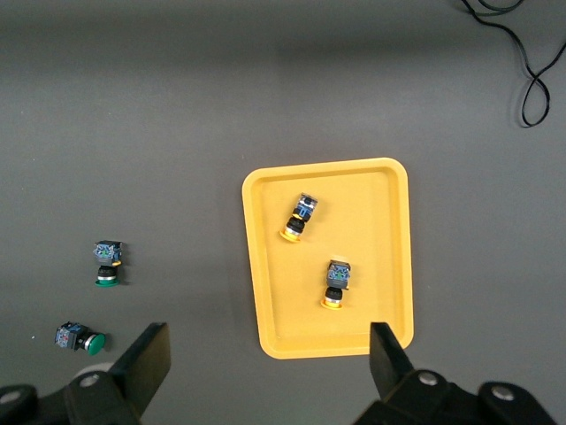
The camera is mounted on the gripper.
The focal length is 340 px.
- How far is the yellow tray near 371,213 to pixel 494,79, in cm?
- It's about 28.6 cm.
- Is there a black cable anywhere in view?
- Yes, a black cable is visible in the top right corner.
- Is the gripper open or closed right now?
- It is open.
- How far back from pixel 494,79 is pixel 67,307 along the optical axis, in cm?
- 10.8 cm, approximately.
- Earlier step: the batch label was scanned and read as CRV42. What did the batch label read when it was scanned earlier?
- CRV42
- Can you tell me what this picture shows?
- Seen from above, two dark gripper fingers reach over a grey surface holding a yellow tray, several small button-like parts with coloured ends, and a black cable.
